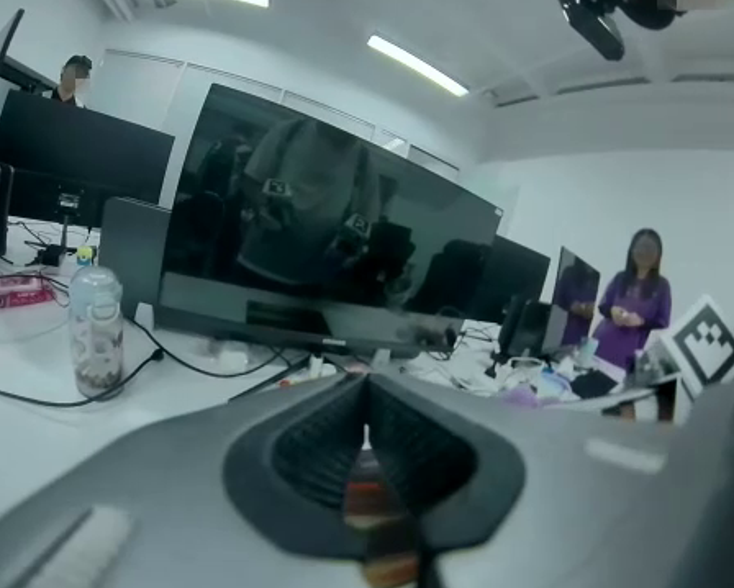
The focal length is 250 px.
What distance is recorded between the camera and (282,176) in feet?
1.050

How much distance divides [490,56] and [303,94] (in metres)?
2.257

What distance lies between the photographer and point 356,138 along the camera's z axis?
1.107 feet

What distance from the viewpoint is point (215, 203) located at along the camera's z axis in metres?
0.300

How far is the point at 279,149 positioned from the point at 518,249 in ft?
3.413

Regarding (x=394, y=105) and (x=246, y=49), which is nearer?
(x=246, y=49)

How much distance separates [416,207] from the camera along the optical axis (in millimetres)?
423

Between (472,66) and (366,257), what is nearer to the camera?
(366,257)

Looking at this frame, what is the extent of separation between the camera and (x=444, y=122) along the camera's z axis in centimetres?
281.5

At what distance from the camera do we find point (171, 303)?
0.328 metres

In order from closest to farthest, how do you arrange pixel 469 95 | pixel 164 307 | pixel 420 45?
pixel 164 307 < pixel 420 45 < pixel 469 95

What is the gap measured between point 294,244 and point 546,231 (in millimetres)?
2890

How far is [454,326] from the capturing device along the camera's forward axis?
1.887 ft

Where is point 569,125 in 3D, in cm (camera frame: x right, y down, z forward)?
(244.3, -187.4, 201.9)

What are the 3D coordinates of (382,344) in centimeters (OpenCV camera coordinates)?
(3.2, 10.5, 50.9)

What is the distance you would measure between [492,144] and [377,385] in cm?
409.9

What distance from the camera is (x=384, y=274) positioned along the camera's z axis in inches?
17.61
